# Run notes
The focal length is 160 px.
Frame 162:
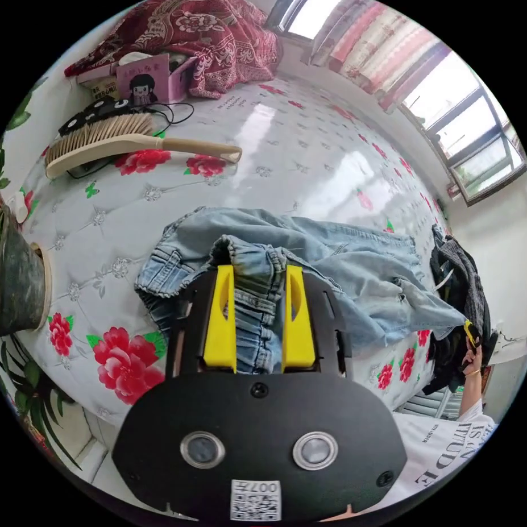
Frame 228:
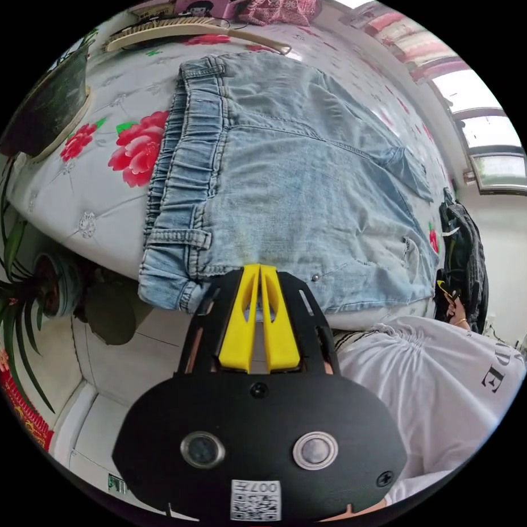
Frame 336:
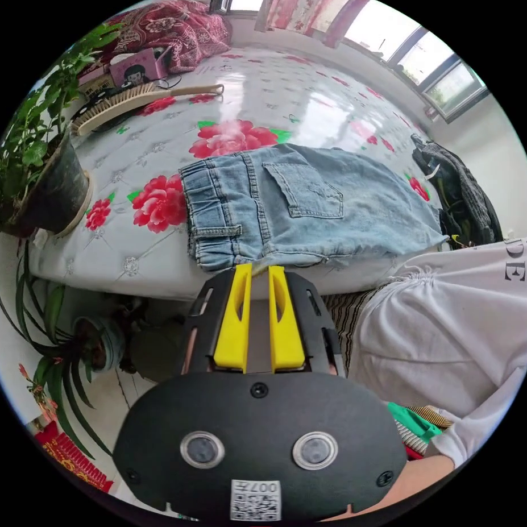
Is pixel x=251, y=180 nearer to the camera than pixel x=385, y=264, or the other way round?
Pixel x=251, y=180, it seems.

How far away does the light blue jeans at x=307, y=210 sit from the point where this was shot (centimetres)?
The camera is 25.2 cm from the light blue jeans at x=307, y=210.

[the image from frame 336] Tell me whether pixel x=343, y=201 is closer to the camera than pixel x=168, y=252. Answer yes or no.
No.

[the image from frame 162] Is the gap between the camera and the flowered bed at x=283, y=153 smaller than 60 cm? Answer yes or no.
Yes.

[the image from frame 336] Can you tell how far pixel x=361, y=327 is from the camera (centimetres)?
Close to 24.5 cm.

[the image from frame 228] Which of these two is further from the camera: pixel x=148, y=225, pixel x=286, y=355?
Pixel x=148, y=225 sits farther back.

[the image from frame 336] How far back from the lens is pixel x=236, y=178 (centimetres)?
Pixel x=236, y=178 sits about 22.4 cm away.

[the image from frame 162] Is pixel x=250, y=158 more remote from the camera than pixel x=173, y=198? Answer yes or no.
Yes.

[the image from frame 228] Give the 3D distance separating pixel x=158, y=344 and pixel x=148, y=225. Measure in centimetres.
99.8 cm

